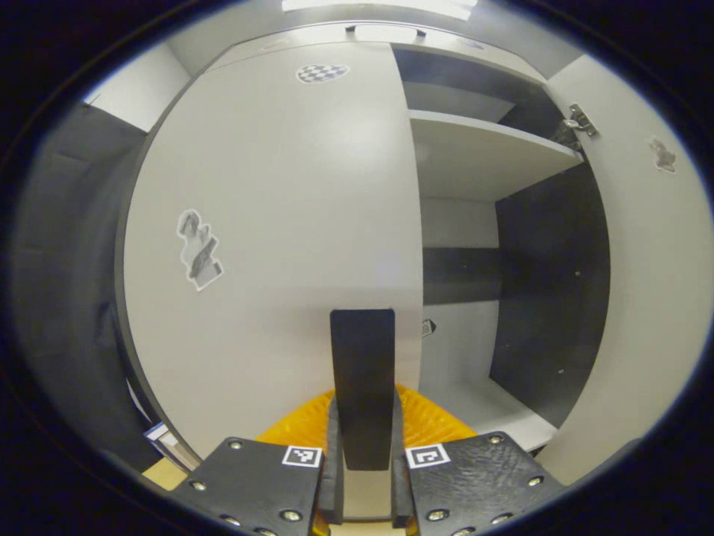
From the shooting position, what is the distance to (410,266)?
13.9cm

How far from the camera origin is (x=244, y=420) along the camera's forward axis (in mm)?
141

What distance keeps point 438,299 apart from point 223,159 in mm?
419

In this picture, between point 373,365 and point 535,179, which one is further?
point 535,179

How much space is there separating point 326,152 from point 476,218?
383mm

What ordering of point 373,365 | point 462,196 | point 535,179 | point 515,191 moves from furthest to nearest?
point 462,196 > point 515,191 > point 535,179 > point 373,365

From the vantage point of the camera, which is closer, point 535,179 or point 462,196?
point 535,179

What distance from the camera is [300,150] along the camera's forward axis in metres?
0.141

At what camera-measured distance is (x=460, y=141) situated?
0.678 feet

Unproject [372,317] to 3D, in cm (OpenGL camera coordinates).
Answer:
(0.7, -2.6, -10.9)

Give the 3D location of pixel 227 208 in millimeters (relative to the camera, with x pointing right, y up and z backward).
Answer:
(-89, 46, -142)

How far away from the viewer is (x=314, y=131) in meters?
0.141

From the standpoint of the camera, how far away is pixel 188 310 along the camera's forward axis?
5.60 inches

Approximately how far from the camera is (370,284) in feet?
0.459

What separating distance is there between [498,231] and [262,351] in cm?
47.4

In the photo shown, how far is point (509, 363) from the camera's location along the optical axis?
1.216 feet

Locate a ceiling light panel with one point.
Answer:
(379,6)

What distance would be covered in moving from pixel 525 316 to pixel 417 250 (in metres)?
0.346
